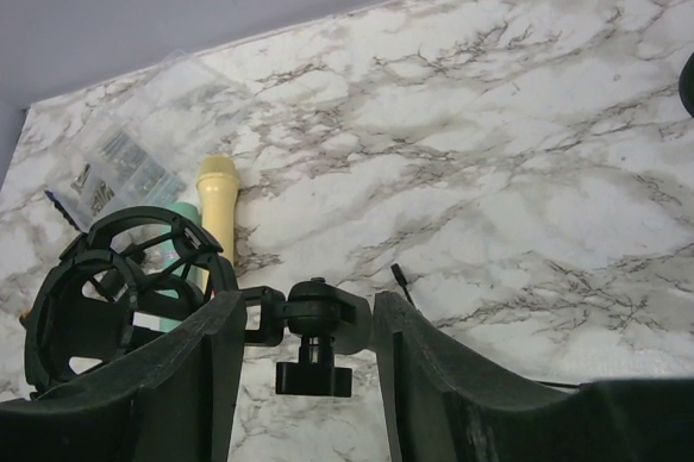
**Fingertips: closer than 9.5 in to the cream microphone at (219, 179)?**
Nope

